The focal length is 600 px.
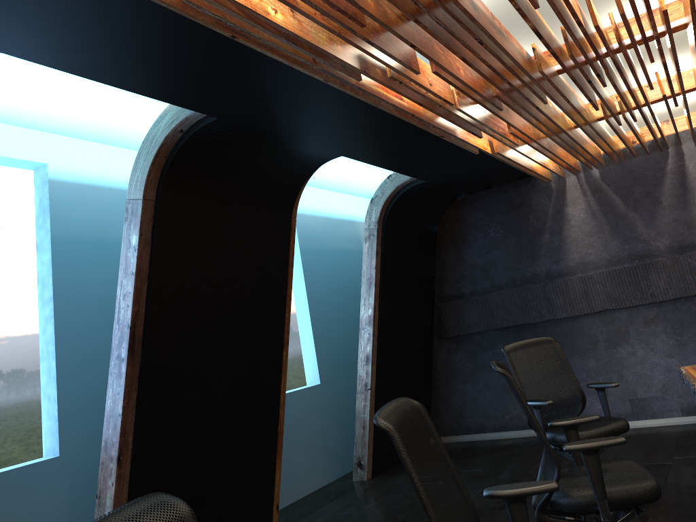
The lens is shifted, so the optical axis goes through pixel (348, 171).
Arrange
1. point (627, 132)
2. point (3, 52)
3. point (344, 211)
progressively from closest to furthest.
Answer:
point (3, 52) < point (627, 132) < point (344, 211)

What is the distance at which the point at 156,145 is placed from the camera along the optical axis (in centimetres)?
410

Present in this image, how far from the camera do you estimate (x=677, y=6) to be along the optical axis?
4.00 metres

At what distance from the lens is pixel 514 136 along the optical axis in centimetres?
541

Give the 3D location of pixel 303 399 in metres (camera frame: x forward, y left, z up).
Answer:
(6.73, 0.50, -2.57)

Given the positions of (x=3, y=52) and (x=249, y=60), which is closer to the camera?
(x=3, y=52)

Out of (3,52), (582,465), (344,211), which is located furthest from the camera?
(344,211)

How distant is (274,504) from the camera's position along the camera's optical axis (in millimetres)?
5167

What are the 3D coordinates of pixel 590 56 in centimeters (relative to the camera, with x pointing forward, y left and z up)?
(394, -161, 76)

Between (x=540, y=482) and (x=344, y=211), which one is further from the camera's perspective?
(x=344, y=211)

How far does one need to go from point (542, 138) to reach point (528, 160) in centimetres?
85

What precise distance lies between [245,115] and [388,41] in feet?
4.05

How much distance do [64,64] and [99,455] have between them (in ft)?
10.4

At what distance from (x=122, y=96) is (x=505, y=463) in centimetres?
515

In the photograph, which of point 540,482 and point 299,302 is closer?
point 540,482

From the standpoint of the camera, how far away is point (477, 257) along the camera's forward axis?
7878mm

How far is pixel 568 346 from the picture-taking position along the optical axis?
281 inches

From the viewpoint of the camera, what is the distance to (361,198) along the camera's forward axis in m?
9.25

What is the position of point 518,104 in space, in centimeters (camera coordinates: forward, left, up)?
(437, -125, 49)

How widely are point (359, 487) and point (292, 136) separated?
157 inches

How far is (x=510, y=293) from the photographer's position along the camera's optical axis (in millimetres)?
7561

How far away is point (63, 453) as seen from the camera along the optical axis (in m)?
4.32

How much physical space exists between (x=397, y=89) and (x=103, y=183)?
9.84 ft
